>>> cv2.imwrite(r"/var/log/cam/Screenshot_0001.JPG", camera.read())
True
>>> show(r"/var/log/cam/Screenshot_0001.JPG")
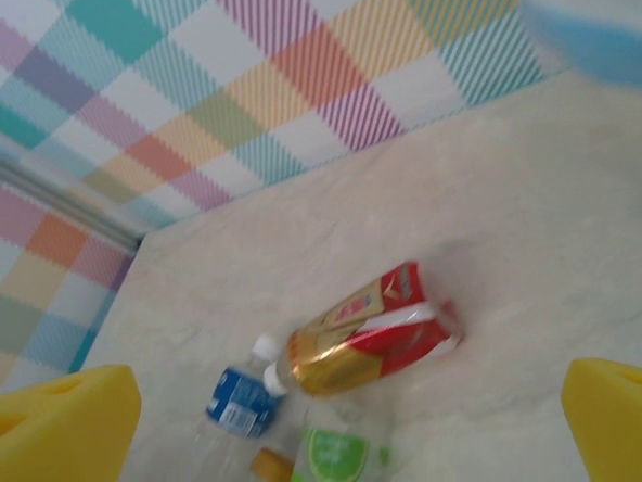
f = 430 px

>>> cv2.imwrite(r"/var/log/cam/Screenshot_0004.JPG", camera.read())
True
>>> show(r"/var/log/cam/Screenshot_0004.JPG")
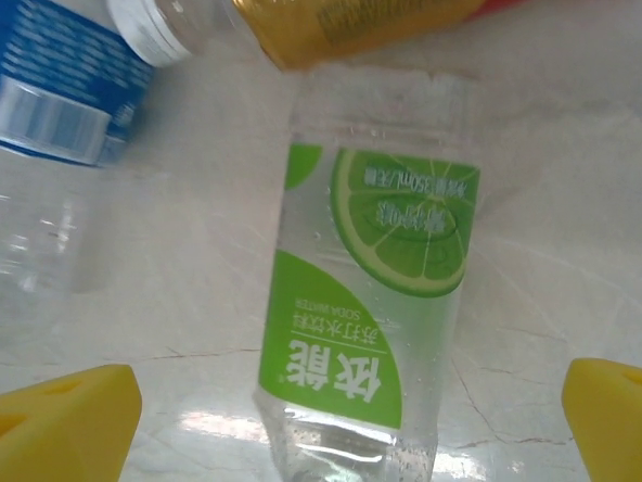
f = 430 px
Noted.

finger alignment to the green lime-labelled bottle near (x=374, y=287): right: 0.7cm, up: 0.9cm
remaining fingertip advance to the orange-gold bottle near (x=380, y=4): 6.9cm
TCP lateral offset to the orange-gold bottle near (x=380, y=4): right: 0.9cm
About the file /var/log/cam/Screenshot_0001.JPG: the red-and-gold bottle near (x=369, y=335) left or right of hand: right
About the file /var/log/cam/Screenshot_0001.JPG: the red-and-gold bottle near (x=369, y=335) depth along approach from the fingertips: 18.8cm
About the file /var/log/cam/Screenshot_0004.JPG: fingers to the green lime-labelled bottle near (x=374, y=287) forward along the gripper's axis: 2.4cm
